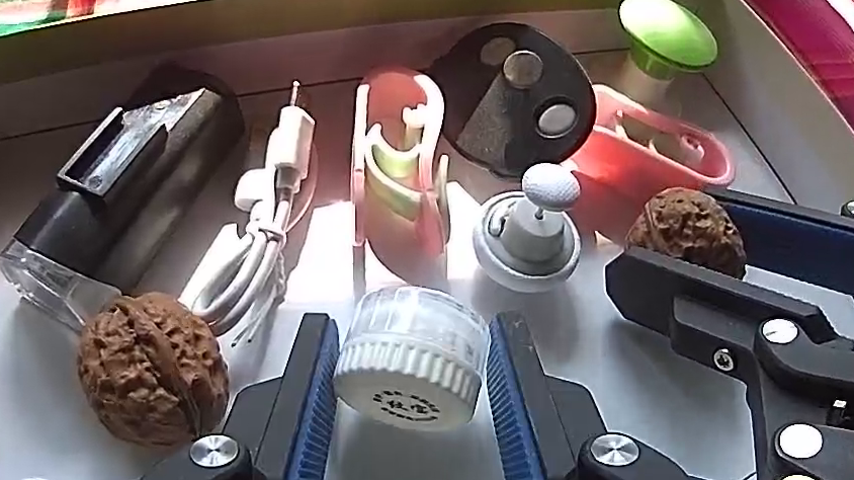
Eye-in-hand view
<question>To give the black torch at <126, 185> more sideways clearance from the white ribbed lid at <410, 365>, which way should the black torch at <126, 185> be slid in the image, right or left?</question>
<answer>left</answer>
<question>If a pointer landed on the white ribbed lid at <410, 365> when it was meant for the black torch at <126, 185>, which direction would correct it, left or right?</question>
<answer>left</answer>
